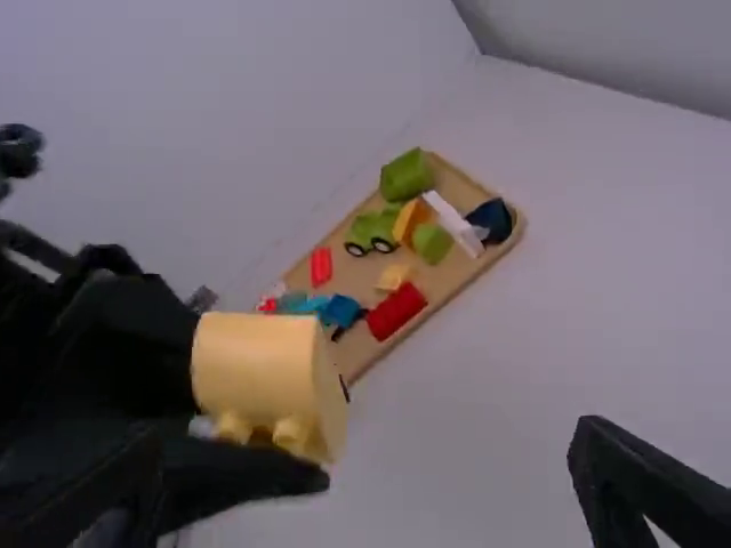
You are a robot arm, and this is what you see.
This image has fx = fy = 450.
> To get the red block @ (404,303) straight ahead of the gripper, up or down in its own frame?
Down
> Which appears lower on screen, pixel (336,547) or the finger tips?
Pixel (336,547)
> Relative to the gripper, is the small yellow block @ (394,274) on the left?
No
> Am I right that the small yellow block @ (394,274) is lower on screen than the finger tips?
No
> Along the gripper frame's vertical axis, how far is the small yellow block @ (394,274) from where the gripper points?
142 millimeters down
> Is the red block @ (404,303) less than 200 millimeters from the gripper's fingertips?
No
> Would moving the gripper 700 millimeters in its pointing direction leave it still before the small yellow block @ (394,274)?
No
